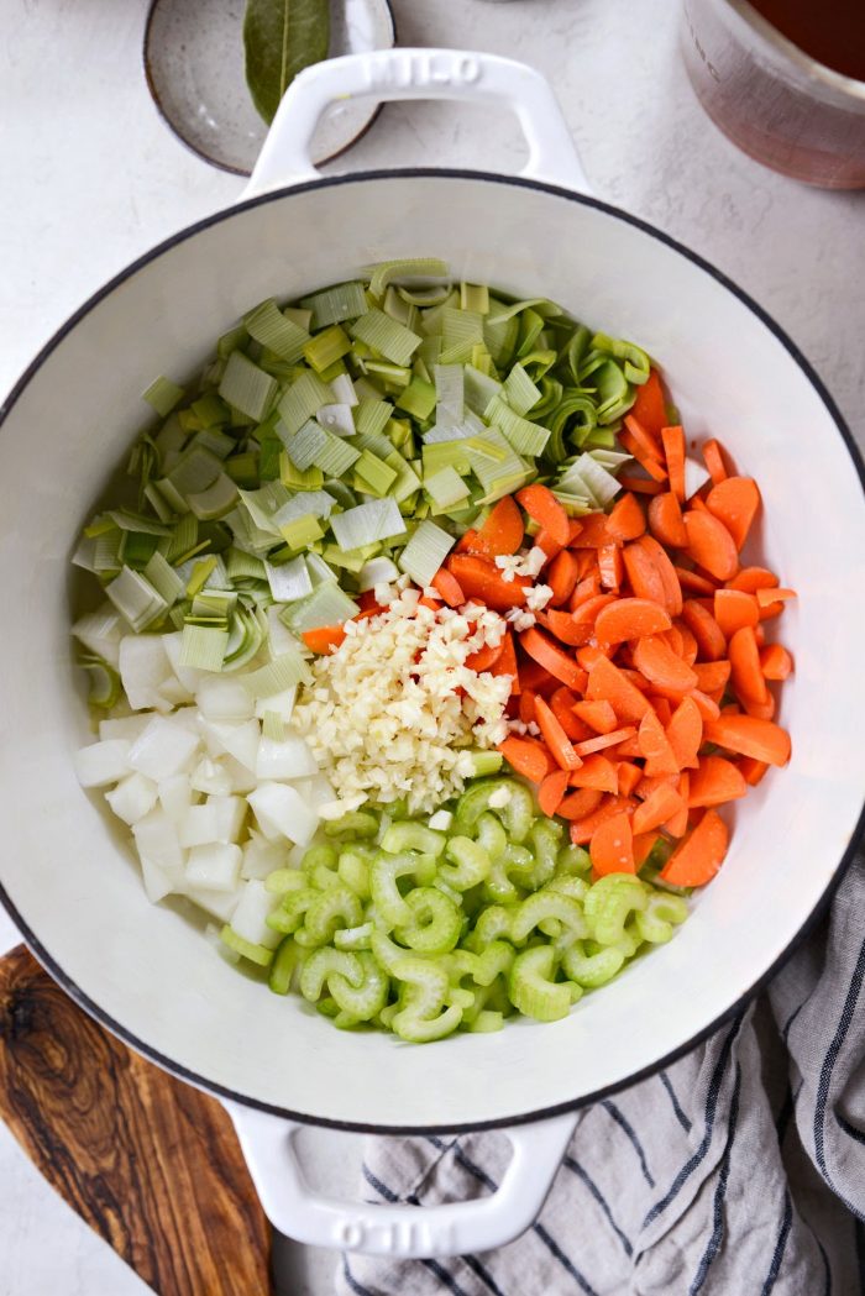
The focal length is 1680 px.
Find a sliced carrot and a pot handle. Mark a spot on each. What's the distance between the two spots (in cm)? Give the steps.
Sliced carrot: at (750, 738), depth: about 58.0 cm
Pot handle: at (398, 1218), depth: about 52.5 cm
Offset across the image: about 19.0 cm
Depth offset = 58.0 - 52.5 = 5.5 cm
Distance = sqrt(offset across the image^2 + depth offset^2) = sqrt(19.0^2 + 5.5^2) = 19.8 cm
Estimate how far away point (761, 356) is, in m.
0.55
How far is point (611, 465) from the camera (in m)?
0.59
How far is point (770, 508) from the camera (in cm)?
58.7
